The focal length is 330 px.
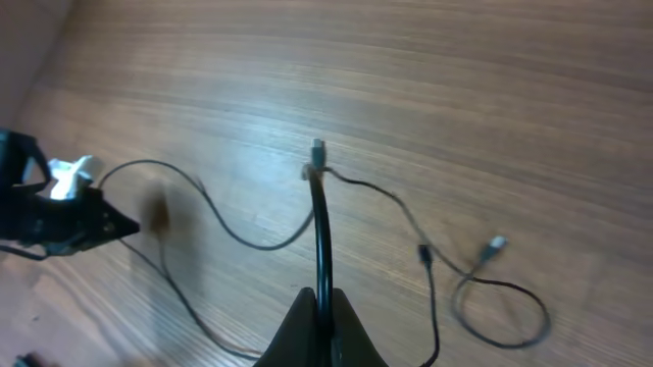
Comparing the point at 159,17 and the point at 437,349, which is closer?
the point at 437,349

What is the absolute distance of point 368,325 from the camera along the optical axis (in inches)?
14.61

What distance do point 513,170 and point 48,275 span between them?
75.8 centimetres

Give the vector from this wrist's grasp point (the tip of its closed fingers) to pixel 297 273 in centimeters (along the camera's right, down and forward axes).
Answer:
(-3.2, 8.0, 32.2)

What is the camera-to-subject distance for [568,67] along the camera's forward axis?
361mm

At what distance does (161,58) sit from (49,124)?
315 millimetres

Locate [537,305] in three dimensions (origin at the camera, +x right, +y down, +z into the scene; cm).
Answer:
(20.9, 12.0, 31.9)

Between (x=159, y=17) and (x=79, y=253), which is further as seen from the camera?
(x=159, y=17)

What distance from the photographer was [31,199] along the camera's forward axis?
38.4 centimetres

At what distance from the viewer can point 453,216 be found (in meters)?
0.37

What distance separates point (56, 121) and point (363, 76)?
66.8cm

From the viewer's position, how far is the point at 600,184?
0.33 m

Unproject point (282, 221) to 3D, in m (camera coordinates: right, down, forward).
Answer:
(-0.055, 0.052, 0.443)

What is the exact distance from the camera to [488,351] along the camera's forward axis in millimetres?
325

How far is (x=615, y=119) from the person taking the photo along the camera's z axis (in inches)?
13.11

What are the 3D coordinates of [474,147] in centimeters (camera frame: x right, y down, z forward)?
(17.3, -4.0, 37.7)

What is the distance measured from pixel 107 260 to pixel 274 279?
31.7 cm

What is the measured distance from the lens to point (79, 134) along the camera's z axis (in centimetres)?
65.6

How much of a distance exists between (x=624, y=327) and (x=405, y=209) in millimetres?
220

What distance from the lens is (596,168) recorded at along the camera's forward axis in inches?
12.94

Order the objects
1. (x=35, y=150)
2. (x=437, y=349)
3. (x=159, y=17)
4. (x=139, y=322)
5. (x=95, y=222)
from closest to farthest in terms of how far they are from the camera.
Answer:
(x=437, y=349) → (x=35, y=150) → (x=95, y=222) → (x=139, y=322) → (x=159, y=17)

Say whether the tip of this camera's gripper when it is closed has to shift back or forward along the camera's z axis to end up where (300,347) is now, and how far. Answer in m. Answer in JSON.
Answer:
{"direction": "back", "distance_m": 0.033}

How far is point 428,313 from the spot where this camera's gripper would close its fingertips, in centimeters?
30.0

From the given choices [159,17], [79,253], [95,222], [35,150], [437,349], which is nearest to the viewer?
[437,349]

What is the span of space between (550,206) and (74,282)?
2.322 ft

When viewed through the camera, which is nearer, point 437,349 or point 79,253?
point 437,349

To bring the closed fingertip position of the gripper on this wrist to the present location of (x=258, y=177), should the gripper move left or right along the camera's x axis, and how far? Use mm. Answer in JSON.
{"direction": "left", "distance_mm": 92}
